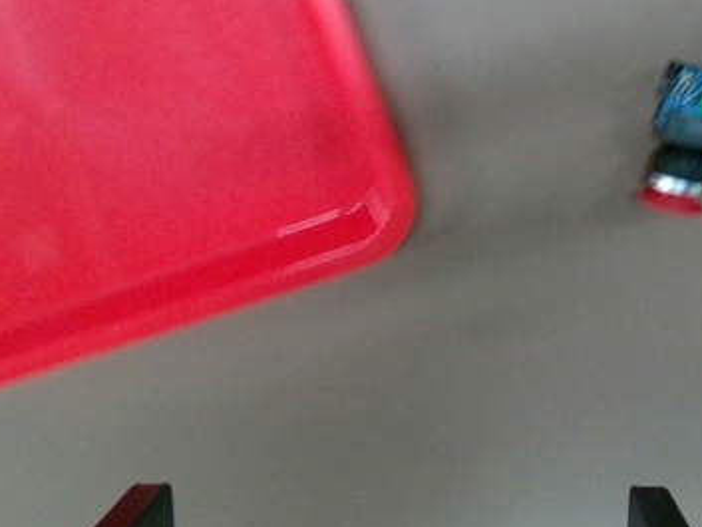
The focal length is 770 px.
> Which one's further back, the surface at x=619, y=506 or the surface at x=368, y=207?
the surface at x=619, y=506
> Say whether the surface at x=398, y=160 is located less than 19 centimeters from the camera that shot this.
no
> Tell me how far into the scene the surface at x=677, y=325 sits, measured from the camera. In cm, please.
44.4 centimeters
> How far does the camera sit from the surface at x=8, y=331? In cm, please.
47.4 centimeters
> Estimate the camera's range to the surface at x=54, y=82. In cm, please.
41.8 centimeters
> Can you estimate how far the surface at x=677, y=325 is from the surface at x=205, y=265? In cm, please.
27.7 centimeters
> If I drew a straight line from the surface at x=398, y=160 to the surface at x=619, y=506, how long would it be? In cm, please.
27.9 centimeters
